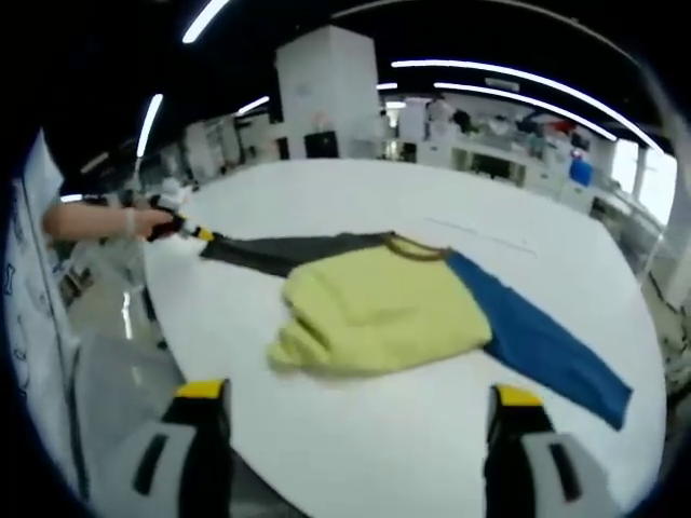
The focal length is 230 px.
the surface at (x=365, y=101) range from camera: 238.6 cm
z offset the white column at (x=329, y=92) from the white table at (x=356, y=442): 185.2 cm
est. distance the blue sleeve at (x=540, y=340) to the surface at (x=365, y=101): 328.4 cm
estimated depth of the dark grey sleeve at (x=292, y=250): 45.6 cm
the blue sleeve at (x=540, y=340) vs the surface at (x=212, y=189) closest: the blue sleeve at (x=540, y=340)
